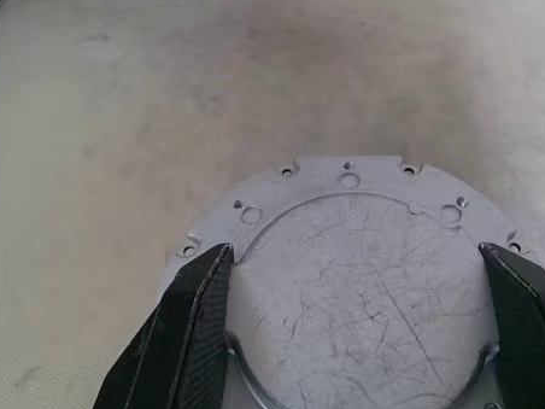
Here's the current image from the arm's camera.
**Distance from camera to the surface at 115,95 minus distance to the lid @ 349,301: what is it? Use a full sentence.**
Compared with the lid @ 349,301, the surface at 115,95 is farther from the lens by 4.4 in.

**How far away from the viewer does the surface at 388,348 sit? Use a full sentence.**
The surface at 388,348 has a depth from the camera of 3.7 in.

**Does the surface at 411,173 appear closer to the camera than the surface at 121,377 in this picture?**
no

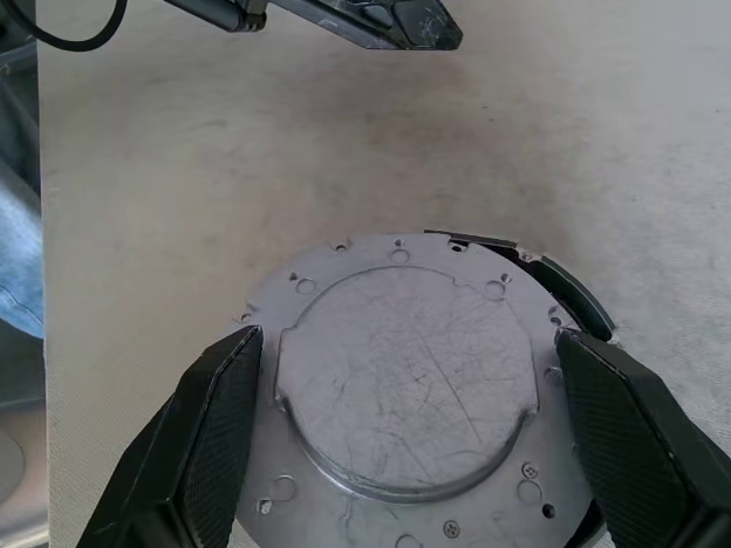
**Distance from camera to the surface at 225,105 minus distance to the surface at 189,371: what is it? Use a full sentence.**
Compared with the surface at 189,371, the surface at 225,105 is farther from the lens by 6.0 in.

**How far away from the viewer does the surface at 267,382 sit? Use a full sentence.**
The surface at 267,382 has a depth from the camera of 3.9 in.

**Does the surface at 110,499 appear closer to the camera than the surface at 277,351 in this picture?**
yes

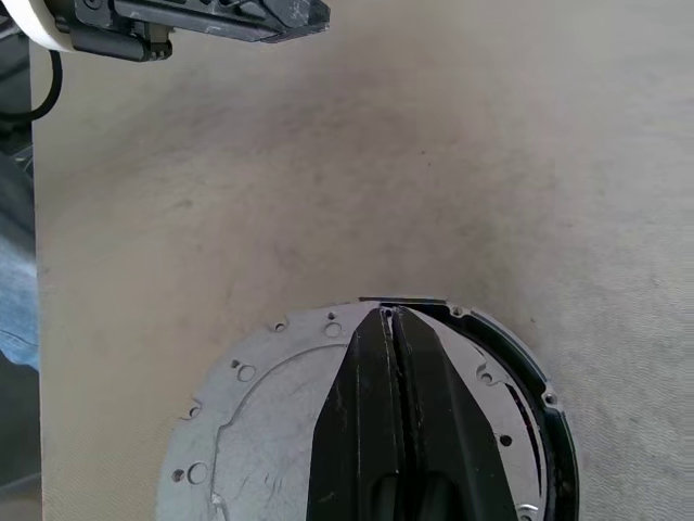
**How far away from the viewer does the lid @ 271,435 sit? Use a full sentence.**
The lid @ 271,435 has a depth from the camera of 3.7 in.

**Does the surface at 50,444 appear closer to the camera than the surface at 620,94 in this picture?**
yes

